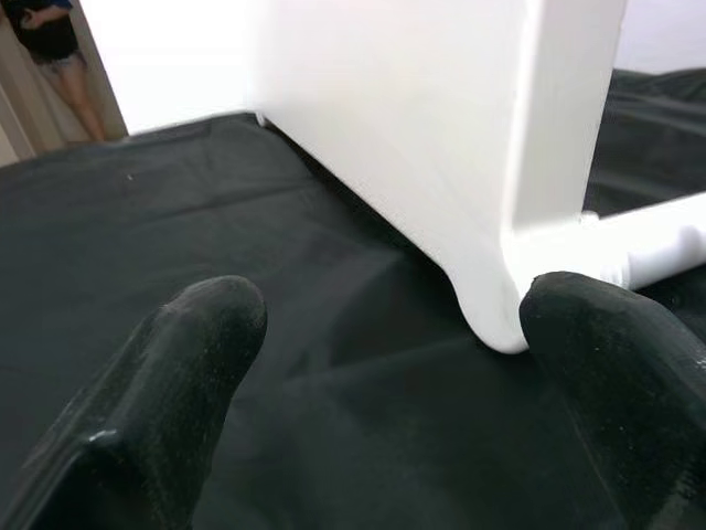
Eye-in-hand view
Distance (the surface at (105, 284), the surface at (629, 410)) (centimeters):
31.0
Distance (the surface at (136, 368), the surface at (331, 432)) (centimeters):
13.3
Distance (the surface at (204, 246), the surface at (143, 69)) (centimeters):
35.1
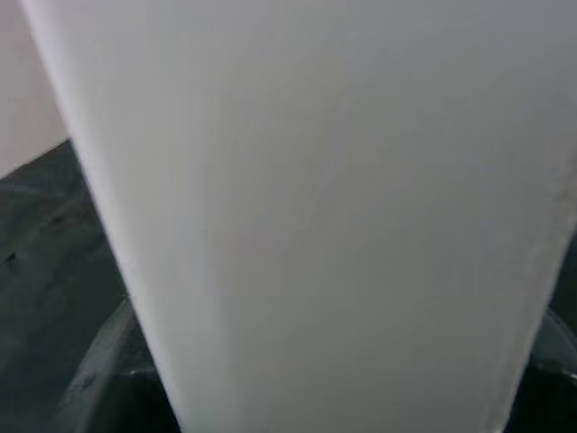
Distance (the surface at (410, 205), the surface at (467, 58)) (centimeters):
1.8
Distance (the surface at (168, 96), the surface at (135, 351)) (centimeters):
3.6
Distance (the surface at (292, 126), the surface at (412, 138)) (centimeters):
1.4
